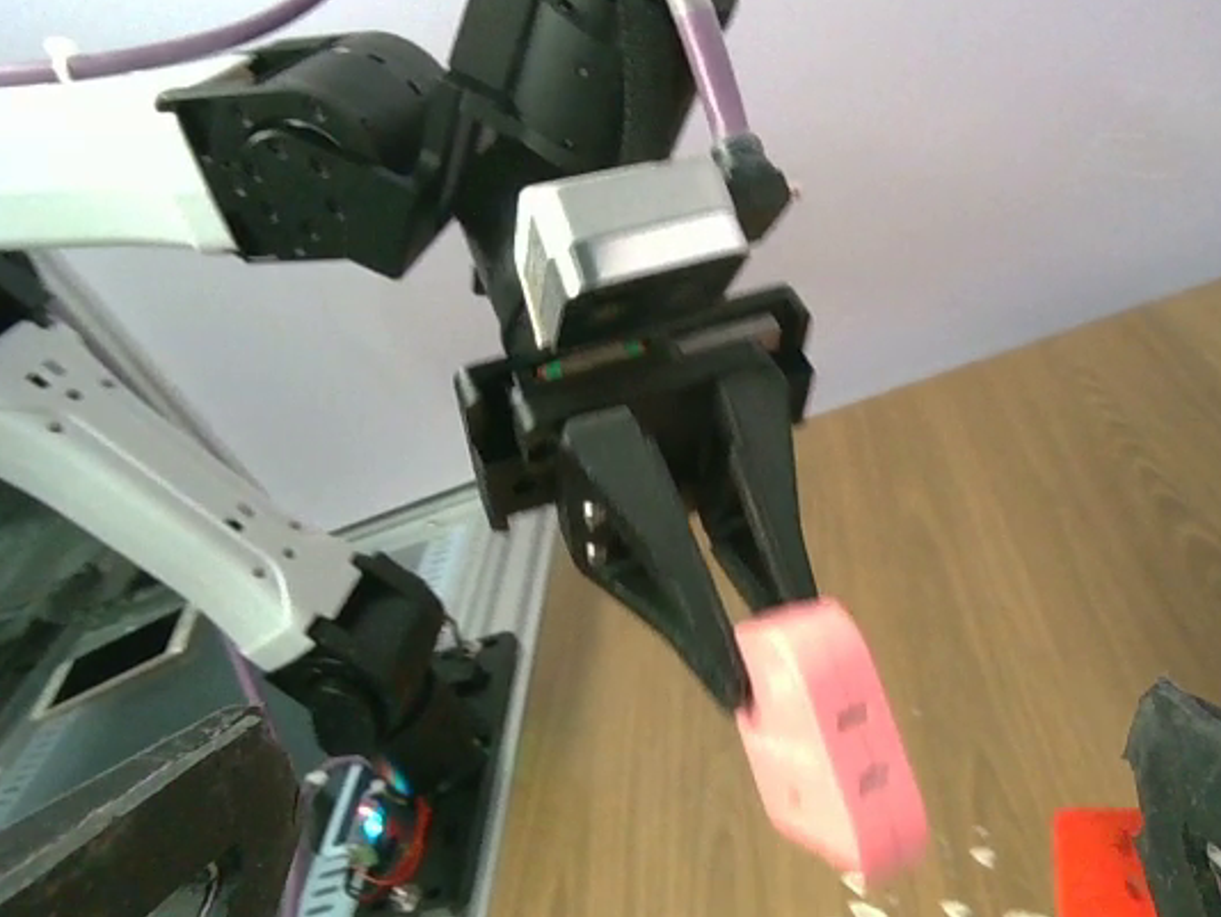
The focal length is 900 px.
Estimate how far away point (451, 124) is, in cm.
27.8
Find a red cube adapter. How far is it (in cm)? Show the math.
Pixel: (822, 737)
Edges: (774, 611), (871, 881)
Apparent size = sqrt((871 - 774)**2 + (881 - 611)**2) = 287 px
Actual size ~ 5.6 cm
Depth = focal length * actual size / apparent size = 900 * 5.6 / 287 = 17.6 cm
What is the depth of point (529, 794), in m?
0.519
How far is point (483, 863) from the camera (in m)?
0.494
